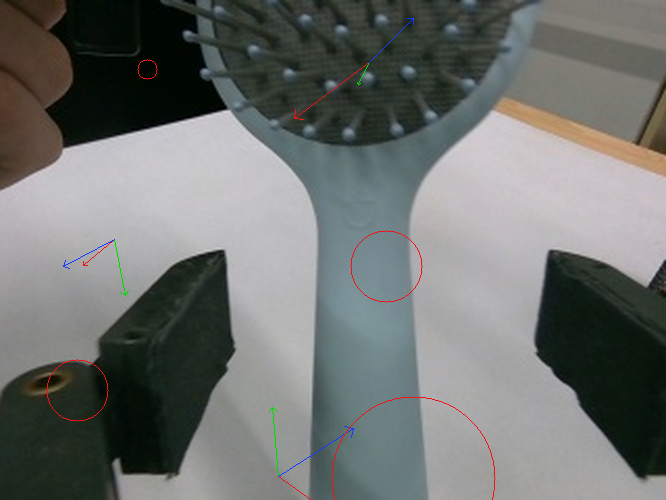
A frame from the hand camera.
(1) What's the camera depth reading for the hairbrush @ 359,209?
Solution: That's 10.1 cm.
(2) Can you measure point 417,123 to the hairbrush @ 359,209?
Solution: Approximately 2.3 cm.
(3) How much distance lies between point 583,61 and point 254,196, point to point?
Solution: That's roughly 135.2 cm.
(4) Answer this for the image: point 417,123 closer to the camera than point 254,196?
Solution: yes
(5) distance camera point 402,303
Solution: That's 10.1 cm.
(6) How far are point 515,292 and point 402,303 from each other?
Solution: Estimated: 17.4 cm.
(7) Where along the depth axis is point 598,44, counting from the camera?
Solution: About 124.8 cm from the camera.
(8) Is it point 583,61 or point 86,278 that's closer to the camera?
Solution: Point 86,278 is in front.
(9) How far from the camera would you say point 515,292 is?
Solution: Roughly 25.1 cm.
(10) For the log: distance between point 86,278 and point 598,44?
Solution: It's about 145.8 cm.
